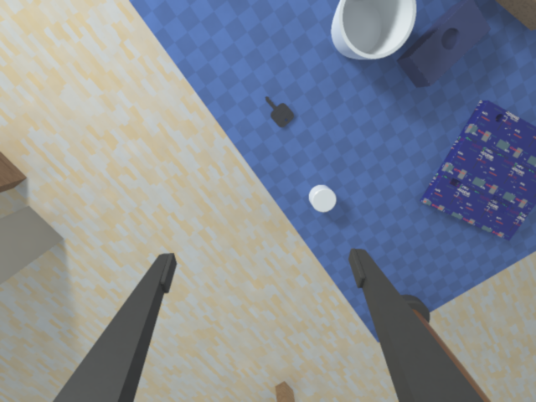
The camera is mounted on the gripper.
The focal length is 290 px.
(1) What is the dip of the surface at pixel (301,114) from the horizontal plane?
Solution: 0 degrees
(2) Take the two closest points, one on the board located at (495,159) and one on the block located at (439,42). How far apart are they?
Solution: 83 mm
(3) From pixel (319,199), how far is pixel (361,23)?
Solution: 239 mm
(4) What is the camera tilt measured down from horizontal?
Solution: 72 degrees
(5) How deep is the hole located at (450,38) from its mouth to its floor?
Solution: 6 mm
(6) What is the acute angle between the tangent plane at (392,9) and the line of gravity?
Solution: 10 degrees
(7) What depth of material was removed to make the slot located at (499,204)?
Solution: 4 mm
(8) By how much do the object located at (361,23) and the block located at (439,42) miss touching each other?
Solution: 29 mm
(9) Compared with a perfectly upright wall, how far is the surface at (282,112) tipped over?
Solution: 90 degrees
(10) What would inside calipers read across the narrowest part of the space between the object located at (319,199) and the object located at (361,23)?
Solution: 174 mm
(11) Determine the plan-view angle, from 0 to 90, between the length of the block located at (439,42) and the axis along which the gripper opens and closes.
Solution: 44 degrees
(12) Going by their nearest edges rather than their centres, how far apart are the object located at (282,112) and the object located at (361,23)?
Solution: 96 mm
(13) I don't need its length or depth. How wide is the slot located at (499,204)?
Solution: 20 mm
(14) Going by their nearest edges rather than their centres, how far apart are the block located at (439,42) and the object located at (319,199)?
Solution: 187 mm
